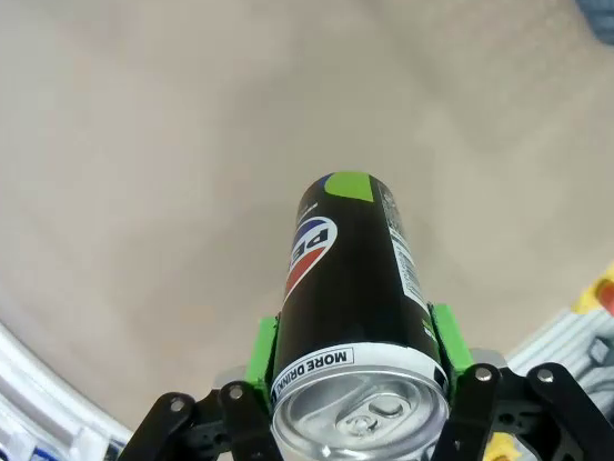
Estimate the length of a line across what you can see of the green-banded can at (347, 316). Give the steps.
True size ≈ 4.9 cm
Edges: (280, 318), (430, 315)
Size in pixels = √((430 − 280)² + (318 − 315)²) = 150 px
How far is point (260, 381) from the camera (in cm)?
10.7
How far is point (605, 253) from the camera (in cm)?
32.1
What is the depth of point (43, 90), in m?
0.217
